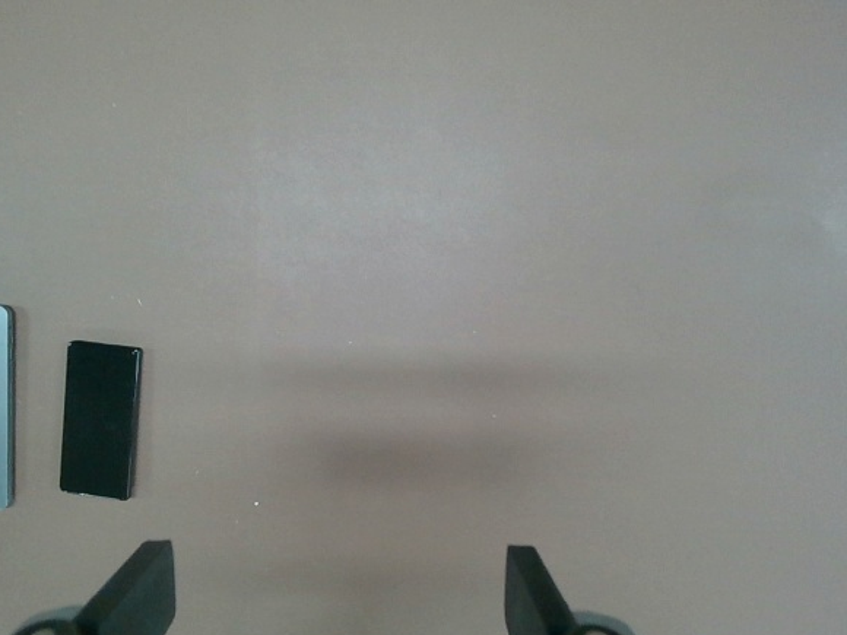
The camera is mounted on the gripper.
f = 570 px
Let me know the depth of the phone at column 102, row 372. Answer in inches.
That's 22.1 inches.
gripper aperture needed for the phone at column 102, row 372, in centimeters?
It measures about 7.4 centimeters.
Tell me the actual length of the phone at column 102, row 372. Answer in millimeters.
Maybe 154 millimeters.
